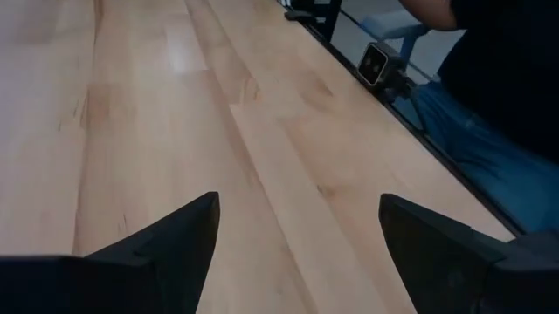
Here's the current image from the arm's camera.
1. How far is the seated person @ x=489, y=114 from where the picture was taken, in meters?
0.559
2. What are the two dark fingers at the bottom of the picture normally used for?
Gripping and picking up objects.
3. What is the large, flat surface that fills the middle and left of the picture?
It is a light wooden tabletop.
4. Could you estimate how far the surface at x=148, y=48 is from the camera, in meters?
0.382
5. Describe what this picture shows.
A gripper's two dark fingers reach over a bare, light wooden table, with part of a person in a dark top and blue jeans at the upper right beside it.
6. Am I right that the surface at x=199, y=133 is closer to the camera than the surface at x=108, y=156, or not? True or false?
False
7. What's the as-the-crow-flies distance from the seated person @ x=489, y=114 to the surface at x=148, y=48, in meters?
0.626
